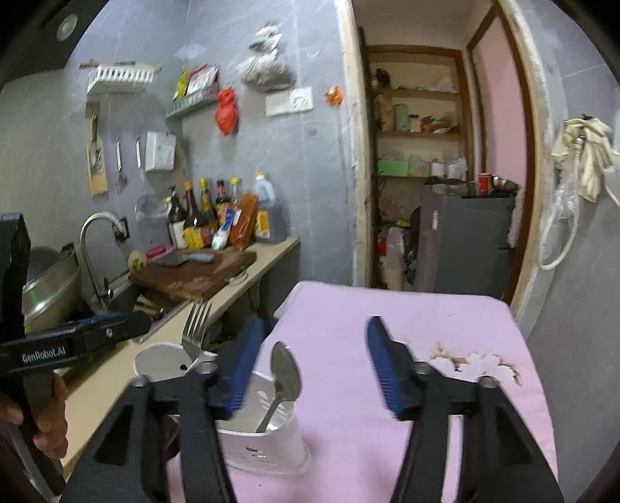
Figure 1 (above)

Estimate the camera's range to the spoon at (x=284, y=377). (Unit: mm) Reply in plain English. It's about 150 millimetres away.
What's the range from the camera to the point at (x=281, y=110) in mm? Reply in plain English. 708 millimetres.
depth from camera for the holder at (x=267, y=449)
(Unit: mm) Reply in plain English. 144 millimetres or so.
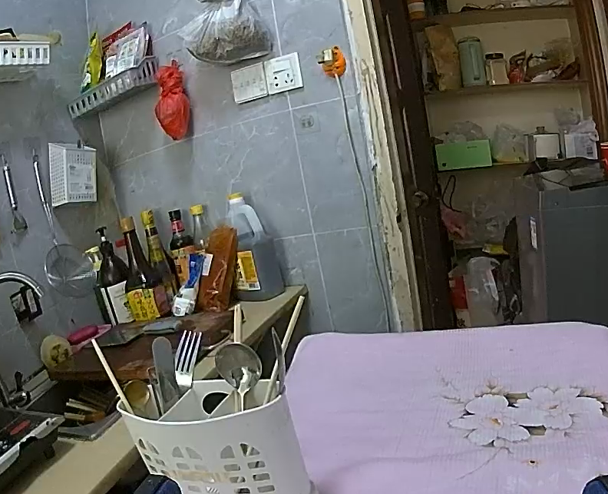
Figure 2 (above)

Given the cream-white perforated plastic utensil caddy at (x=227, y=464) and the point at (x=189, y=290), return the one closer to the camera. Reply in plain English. It looks like the cream-white perforated plastic utensil caddy at (x=227, y=464) is nearer.
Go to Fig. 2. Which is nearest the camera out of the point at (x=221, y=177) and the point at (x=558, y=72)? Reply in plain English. The point at (x=221, y=177) is closer.
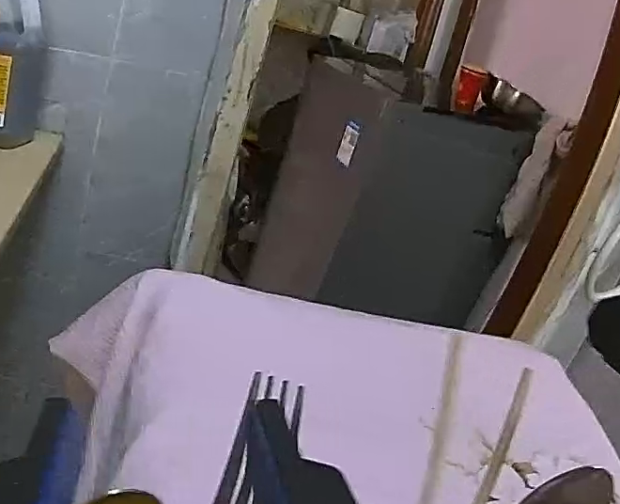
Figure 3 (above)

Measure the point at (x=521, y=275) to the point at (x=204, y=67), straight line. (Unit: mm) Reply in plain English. Looks like 796 millimetres.
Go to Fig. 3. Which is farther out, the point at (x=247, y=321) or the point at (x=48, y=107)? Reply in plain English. The more distant is the point at (x=48, y=107).
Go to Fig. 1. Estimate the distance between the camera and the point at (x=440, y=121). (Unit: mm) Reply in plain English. 1539 millimetres.
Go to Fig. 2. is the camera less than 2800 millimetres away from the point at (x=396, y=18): yes
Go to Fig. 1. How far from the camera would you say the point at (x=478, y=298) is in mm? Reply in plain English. It's roughly 425 millimetres from the lens.
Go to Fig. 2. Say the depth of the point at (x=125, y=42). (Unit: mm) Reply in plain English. I'd say 1105 millimetres.
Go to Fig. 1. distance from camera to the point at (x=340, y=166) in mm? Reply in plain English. Depth: 748 millimetres.
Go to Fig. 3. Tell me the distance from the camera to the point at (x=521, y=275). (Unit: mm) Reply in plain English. Approximately 1189 millimetres.
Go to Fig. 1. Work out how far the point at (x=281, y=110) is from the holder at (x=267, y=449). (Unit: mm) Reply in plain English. My estimate is 888 millimetres.
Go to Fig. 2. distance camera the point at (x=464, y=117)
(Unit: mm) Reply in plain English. It's 2181 millimetres away.
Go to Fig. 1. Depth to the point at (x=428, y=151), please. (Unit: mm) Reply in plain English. Depth: 1722 millimetres.
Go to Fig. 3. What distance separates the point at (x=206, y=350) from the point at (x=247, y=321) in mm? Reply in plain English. About 59 millimetres apart.
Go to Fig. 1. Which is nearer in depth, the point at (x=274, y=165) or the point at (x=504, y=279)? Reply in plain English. The point at (x=274, y=165).
